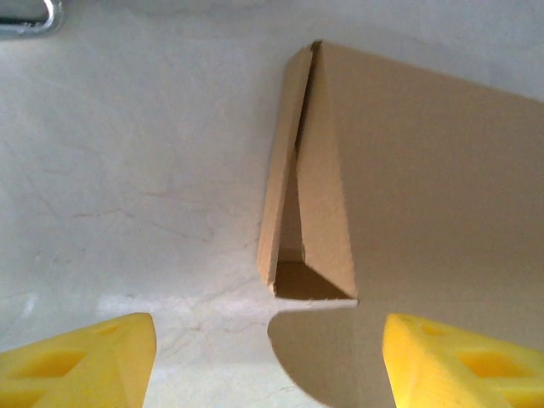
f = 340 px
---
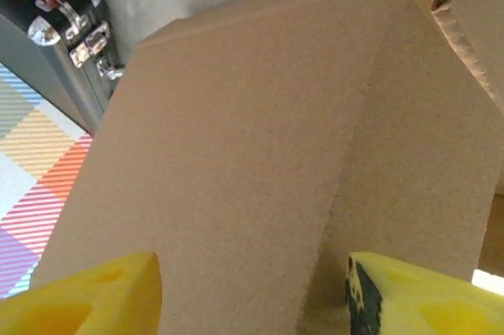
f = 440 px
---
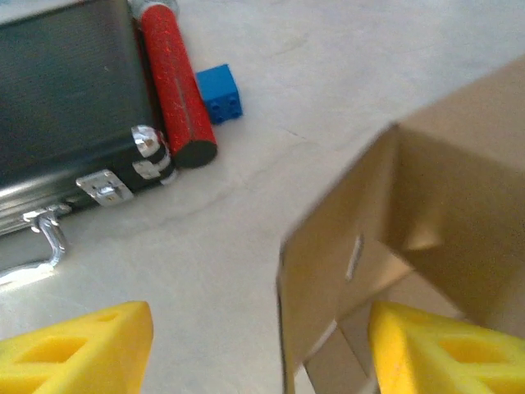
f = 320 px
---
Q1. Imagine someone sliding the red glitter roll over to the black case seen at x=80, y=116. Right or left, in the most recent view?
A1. left

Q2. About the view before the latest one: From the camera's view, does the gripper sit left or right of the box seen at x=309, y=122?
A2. left

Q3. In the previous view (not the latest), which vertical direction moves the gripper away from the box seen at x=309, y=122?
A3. down

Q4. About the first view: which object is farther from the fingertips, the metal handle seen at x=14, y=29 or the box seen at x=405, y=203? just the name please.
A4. metal handle

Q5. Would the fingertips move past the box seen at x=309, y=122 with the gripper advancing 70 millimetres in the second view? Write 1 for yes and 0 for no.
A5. 1

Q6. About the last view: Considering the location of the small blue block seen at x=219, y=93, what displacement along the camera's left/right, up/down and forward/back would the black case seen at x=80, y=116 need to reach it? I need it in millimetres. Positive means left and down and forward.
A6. (-98, -31, 44)

